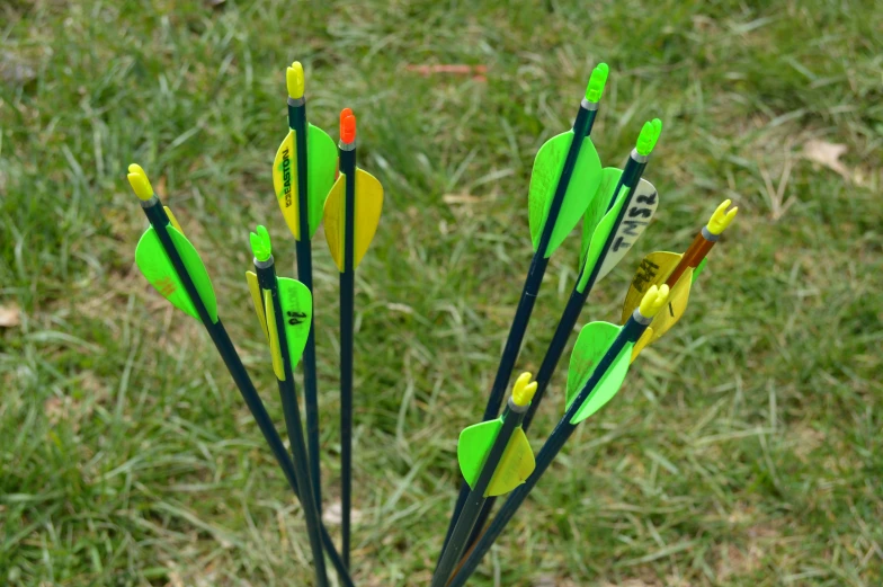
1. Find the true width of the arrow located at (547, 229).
2.5 centimeters
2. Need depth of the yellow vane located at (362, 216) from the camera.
88.9 centimeters
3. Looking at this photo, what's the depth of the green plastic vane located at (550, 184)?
85.6 centimeters
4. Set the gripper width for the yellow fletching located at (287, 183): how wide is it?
1.5 centimeters
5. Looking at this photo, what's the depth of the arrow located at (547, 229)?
87.0 centimeters
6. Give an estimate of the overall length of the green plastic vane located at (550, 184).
8.2 centimeters
